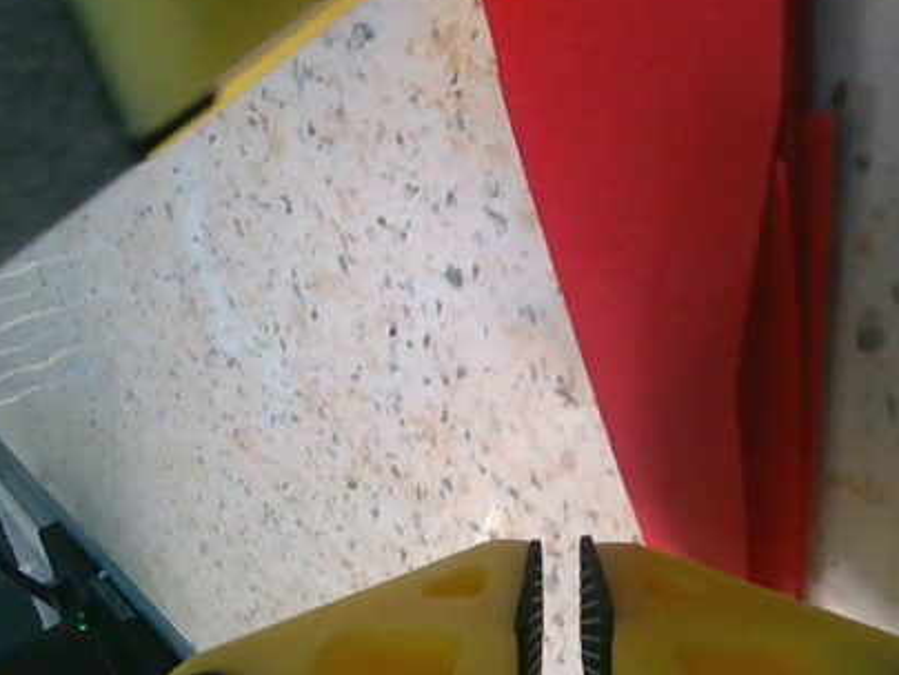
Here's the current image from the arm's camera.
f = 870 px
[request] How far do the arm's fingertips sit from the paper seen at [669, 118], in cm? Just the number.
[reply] 5.0
